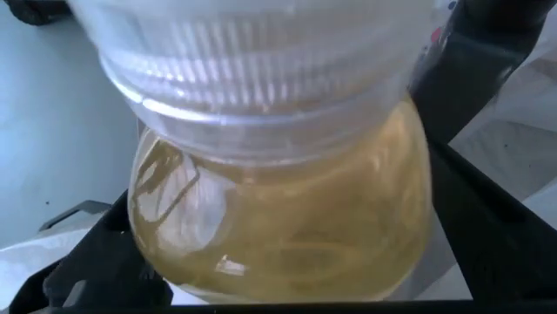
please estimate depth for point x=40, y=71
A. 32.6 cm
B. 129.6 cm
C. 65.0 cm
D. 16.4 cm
B

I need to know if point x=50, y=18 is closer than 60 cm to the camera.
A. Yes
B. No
B

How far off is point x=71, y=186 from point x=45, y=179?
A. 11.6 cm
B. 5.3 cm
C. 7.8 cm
A

